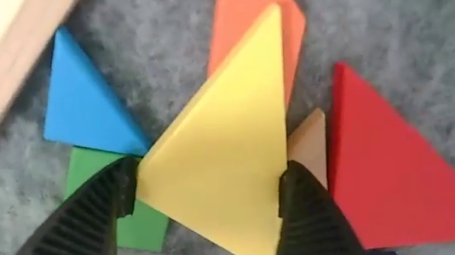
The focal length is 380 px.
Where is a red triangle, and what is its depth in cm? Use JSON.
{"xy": [387, 162], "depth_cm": 12.2}
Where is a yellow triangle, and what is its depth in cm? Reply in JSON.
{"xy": [238, 111], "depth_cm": 10.8}
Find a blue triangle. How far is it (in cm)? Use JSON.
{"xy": [84, 106], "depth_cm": 11.3}
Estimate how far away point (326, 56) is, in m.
0.121
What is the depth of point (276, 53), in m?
0.104
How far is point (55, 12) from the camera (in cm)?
10.2
